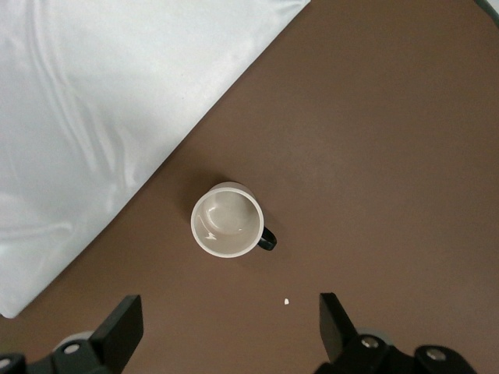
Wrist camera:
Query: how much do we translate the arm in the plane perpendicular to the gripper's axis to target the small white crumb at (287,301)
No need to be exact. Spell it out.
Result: Right by seventy-four millimetres, down by one hundred seventy millimetres
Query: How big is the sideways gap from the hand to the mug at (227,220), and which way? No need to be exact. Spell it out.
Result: Left by twenty-four millimetres
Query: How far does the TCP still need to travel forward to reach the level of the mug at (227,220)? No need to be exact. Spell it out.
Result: Three hundred sixteen millimetres
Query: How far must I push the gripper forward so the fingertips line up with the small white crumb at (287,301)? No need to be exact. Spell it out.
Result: Three hundred twenty-four millimetres
